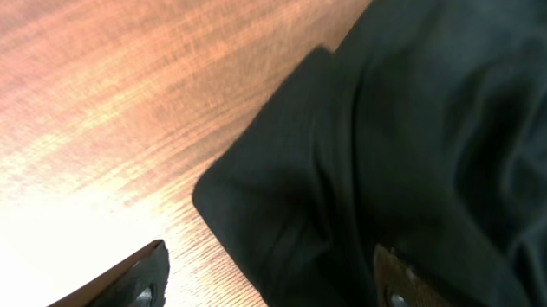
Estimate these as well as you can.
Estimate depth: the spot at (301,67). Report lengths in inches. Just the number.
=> 7.1
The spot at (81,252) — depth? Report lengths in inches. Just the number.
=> 6.3
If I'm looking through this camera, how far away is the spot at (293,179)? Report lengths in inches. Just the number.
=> 6.6
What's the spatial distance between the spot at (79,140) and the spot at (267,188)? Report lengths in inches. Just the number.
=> 4.6
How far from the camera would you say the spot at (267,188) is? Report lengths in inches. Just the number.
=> 6.6
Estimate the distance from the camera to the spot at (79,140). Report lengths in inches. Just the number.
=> 6.6
